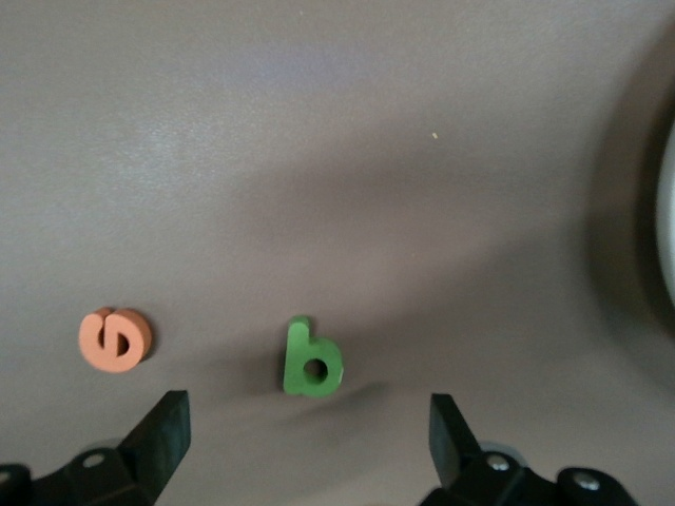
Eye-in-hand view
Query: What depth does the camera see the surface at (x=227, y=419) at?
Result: Its depth is about 7.1 in.
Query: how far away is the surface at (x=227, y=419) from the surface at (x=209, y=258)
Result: They're about 2.9 in apart.
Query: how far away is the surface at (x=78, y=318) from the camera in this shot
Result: Approximately 6.7 in.
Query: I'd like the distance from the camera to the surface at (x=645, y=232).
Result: The depth is 6.5 in.
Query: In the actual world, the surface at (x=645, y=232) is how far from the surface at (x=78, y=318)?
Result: 9.3 in or so.
